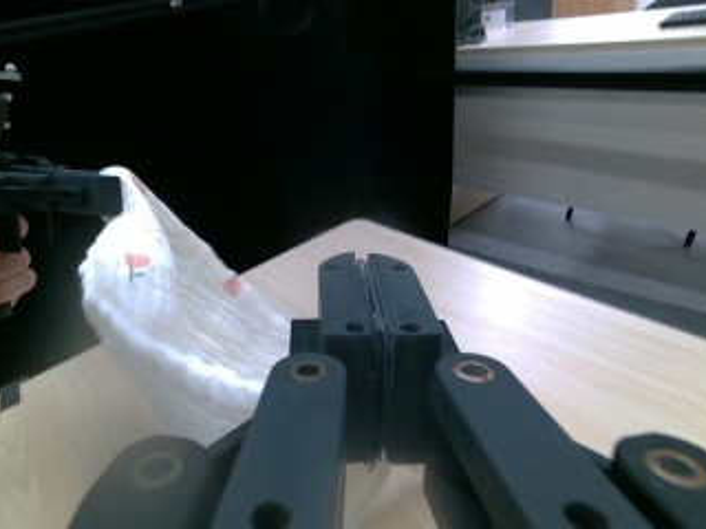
**Question:** How far is the point at column 453, row 247 from me, looking through this camera?
**Answer:** 1.95 metres

**Question:** How far is the point at column 651, row 95 from me, looking through this camera?
**Answer:** 1.28 metres

**Question:** How far is the point at column 497, row 384 from me, looking through this camera?
**Answer:** 0.07 metres

**Question:** How far is the point at column 486, row 258 from me, looking through this camera?
**Answer:** 1.83 metres

**Question:** How far is the point at column 321, row 488 from me, looking through this camera?
**Answer:** 0.05 metres

